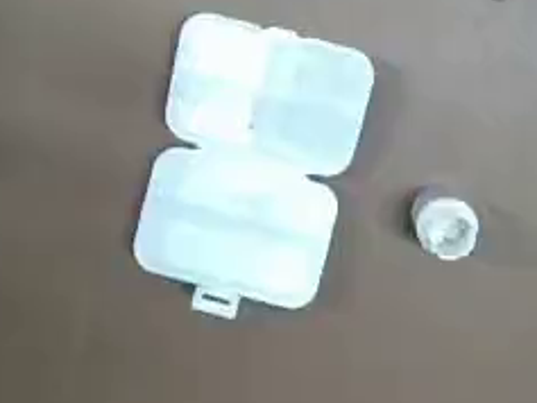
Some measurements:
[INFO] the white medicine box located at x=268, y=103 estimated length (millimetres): 164
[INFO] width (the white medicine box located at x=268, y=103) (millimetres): 99
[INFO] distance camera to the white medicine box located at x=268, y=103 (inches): 20
